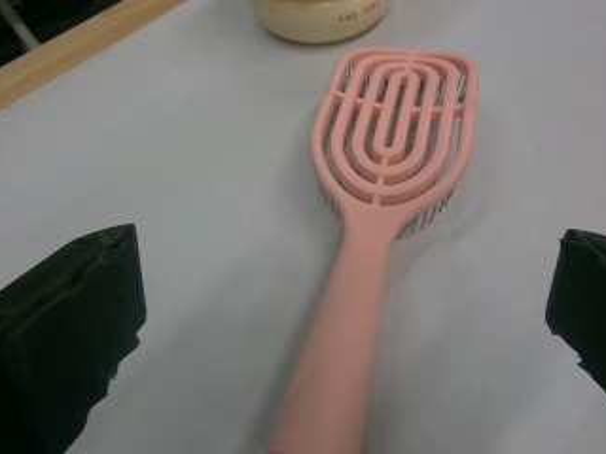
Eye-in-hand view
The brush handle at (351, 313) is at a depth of 149 millimetres.
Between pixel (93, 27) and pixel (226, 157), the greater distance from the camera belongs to pixel (93, 27).
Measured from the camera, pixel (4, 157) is 261 millimetres away.
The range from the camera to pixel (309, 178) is 222 millimetres.
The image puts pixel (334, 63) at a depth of 273 millimetres.
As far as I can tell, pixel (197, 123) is 257 millimetres from the camera.
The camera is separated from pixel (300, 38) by 278 millimetres.
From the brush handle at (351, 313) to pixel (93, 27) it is 376 millimetres.
